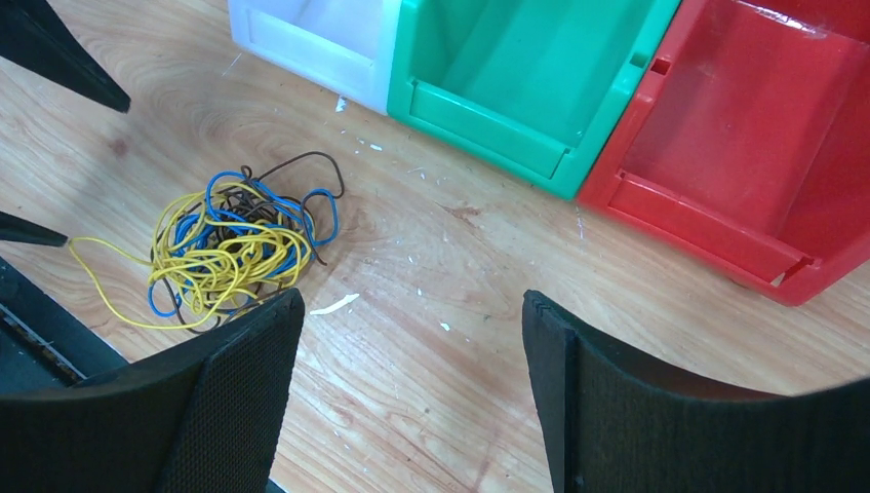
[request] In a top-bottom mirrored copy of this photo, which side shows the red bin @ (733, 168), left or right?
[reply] right
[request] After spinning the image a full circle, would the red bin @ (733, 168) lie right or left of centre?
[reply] right
